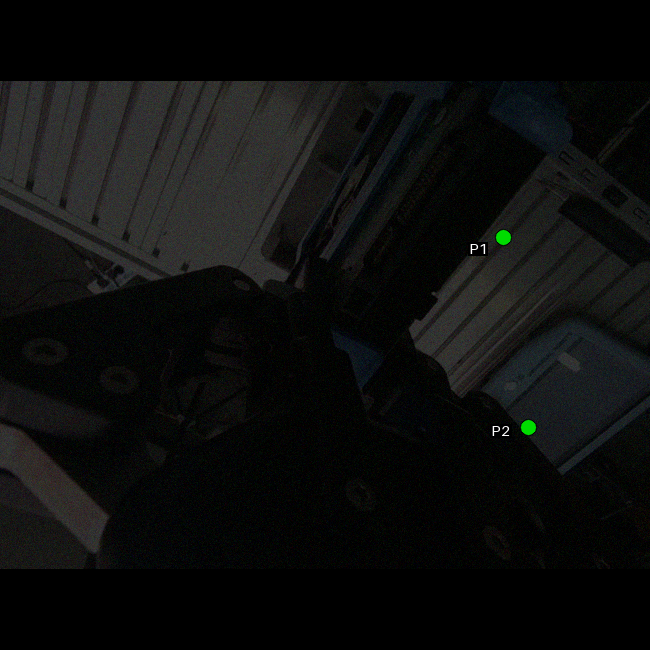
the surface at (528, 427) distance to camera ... 60.1 centimeters
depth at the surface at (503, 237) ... 48.7 centimeters
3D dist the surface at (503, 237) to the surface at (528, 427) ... 29.8 centimeters
